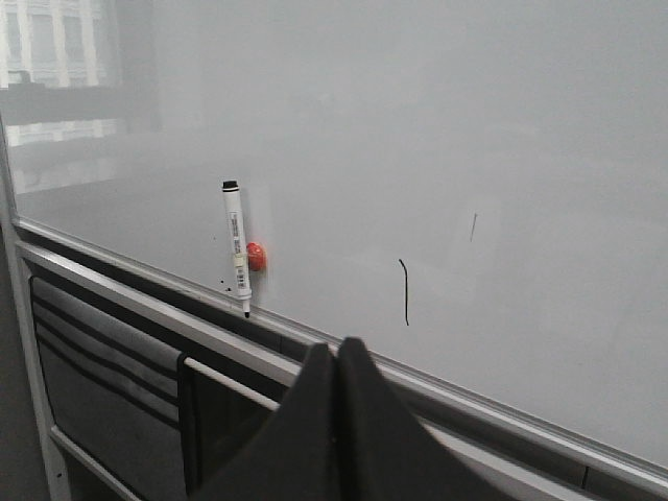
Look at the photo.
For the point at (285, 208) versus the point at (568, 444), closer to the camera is the point at (568, 444).
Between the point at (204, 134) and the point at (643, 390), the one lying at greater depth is the point at (204, 134).
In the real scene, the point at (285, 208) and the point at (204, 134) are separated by 119mm, point to point.
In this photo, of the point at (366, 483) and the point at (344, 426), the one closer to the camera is the point at (366, 483).
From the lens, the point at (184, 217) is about 556mm away.
